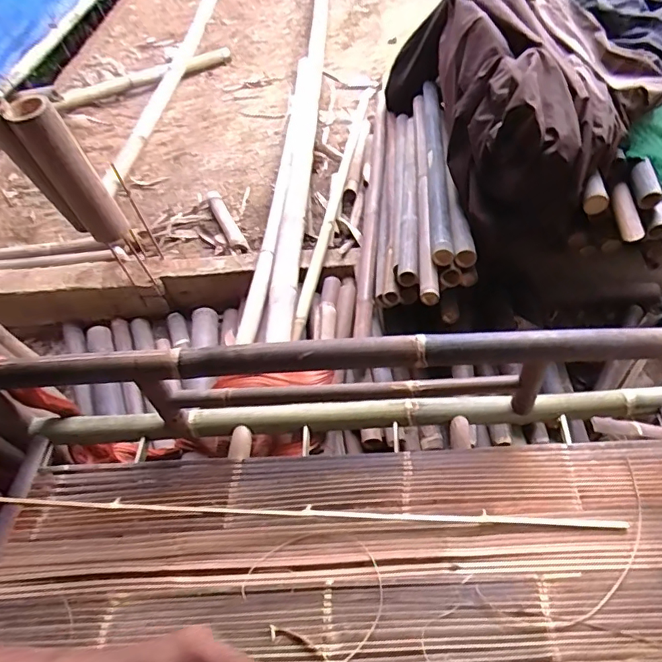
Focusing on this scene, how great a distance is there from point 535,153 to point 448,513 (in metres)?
0.89

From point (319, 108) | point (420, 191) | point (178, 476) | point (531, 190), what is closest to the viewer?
point (178, 476)

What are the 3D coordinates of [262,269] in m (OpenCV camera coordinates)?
(-0.217, -0.201, 1.762)

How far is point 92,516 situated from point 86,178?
82.1 centimetres

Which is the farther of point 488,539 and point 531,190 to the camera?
point 531,190

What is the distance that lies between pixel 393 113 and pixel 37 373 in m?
1.64

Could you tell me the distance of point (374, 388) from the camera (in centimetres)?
115.4

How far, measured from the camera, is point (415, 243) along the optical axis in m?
1.48

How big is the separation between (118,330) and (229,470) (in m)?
0.92

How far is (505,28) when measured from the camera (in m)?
1.40

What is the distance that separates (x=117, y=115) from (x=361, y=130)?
1096mm

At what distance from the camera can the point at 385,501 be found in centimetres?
106.2

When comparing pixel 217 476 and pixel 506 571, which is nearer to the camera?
pixel 506 571

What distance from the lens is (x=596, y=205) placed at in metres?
1.25

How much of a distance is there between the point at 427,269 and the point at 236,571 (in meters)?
0.85

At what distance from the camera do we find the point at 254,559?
3.359 ft

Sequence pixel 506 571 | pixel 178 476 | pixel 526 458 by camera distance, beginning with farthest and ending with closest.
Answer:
pixel 178 476 → pixel 526 458 → pixel 506 571

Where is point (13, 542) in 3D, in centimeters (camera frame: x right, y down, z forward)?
(-66.7, 45.6, 116.2)

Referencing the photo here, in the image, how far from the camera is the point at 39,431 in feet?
4.29

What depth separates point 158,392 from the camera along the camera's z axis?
114.6 cm

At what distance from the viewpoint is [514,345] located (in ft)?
3.29

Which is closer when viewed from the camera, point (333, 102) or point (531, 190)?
point (531, 190)

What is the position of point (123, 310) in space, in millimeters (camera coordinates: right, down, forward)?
(-706, -63, 1892)
